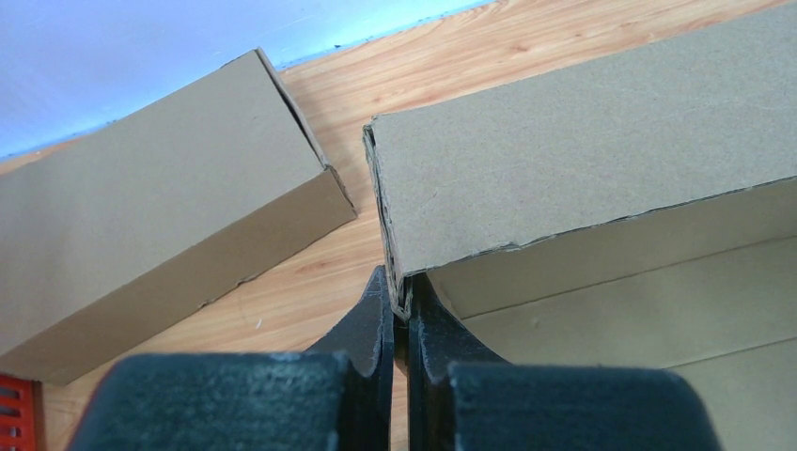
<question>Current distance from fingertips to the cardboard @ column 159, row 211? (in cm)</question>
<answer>about 23.3 centimetres</answer>
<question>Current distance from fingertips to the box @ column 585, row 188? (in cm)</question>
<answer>about 7.4 centimetres</answer>
